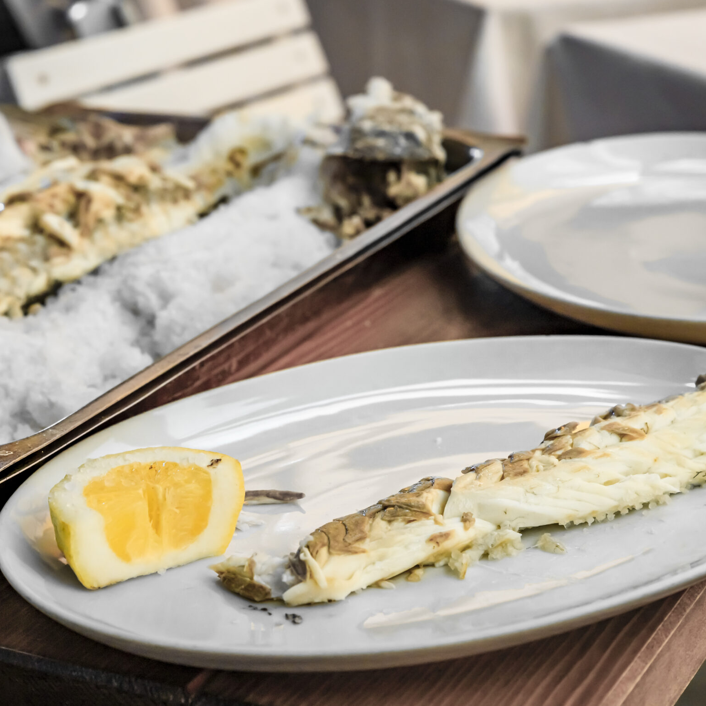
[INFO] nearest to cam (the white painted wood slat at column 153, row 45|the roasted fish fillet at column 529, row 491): roasted fish fillet
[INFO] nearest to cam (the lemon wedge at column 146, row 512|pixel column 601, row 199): lemon wedge at column 146, row 512
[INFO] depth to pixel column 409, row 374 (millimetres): 615
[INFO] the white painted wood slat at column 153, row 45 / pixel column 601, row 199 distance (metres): 0.604
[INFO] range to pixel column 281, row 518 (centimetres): 54.5
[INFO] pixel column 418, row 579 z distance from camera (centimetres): 50.4
